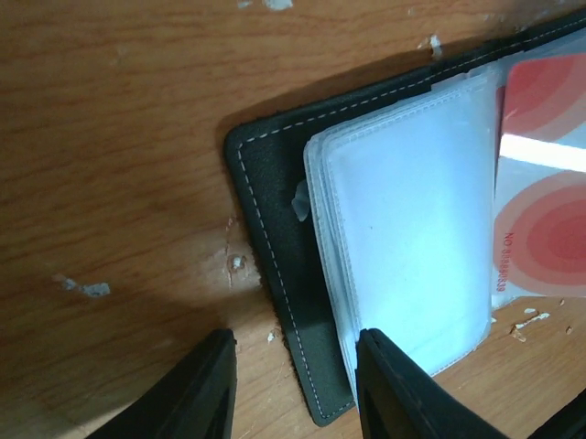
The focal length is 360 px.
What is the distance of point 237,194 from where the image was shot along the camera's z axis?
0.083m

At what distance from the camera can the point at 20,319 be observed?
0.071 m

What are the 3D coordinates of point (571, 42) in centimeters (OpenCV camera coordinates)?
(8.8, -5.6, 11.1)

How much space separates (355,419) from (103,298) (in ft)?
0.347

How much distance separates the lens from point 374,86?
9.0cm

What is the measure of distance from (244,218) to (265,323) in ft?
0.108

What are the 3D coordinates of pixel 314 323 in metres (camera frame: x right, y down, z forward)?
(0.007, 0.030, 0.103)

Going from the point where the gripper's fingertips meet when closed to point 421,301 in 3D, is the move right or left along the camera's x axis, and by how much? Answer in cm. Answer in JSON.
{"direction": "right", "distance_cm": 3.9}

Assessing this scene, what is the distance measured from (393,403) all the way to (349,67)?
0.247 ft

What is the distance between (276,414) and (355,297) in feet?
0.164

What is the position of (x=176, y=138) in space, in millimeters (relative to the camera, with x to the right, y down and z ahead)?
(-24, -17, 75)

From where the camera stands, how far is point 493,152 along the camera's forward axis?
0.108 m

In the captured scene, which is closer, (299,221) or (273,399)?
(299,221)

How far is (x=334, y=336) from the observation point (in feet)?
0.356

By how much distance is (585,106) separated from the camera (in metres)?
0.099

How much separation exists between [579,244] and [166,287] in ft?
0.429

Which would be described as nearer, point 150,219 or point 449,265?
point 150,219

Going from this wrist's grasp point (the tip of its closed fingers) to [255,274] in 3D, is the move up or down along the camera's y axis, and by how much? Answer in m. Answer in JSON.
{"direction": "up", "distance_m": 0.021}

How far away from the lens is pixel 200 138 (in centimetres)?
7.7

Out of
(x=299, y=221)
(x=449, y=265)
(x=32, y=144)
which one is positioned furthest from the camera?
(x=449, y=265)

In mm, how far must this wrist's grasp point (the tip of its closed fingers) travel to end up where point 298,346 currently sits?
10

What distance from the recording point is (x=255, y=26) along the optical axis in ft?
0.246

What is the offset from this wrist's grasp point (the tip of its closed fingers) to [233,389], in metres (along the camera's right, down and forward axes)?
(-0.017, 0.011, 0.002)

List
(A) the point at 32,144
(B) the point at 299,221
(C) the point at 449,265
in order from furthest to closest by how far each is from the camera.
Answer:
(C) the point at 449,265 > (B) the point at 299,221 > (A) the point at 32,144

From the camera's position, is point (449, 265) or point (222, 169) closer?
point (222, 169)

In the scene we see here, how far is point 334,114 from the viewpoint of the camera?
0.280 ft
